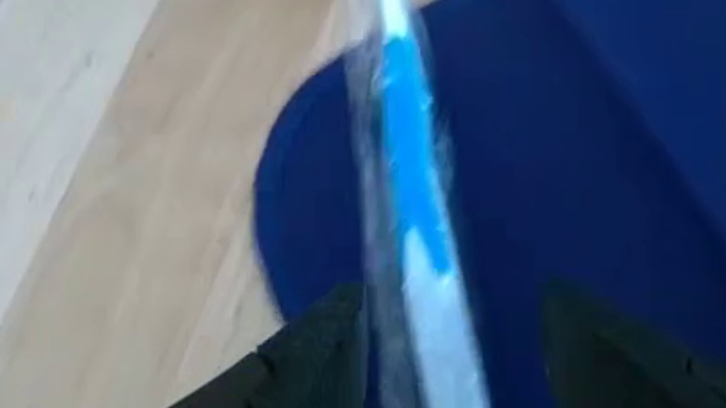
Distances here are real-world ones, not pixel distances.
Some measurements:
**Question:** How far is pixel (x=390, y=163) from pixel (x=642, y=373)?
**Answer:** 82 millimetres

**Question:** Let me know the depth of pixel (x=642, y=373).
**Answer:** 67 millimetres

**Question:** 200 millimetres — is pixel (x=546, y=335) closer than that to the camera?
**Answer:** yep

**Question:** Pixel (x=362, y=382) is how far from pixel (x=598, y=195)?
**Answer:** 74 millimetres

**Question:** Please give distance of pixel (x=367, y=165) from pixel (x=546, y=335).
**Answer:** 63 millimetres

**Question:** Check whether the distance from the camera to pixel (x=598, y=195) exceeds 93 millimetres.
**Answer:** yep

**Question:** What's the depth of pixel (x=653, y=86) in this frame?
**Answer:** 139 millimetres

